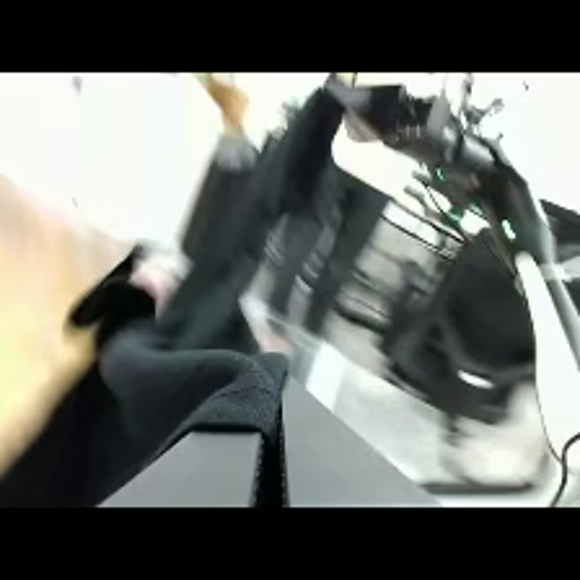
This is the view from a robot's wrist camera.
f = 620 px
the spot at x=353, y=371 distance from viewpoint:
1.3m
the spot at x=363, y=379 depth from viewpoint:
1.3m
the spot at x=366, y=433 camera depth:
1.1m
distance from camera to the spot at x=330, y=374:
1.3m
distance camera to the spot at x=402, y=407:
1.3m
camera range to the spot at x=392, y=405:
1.3m
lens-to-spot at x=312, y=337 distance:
1.4m
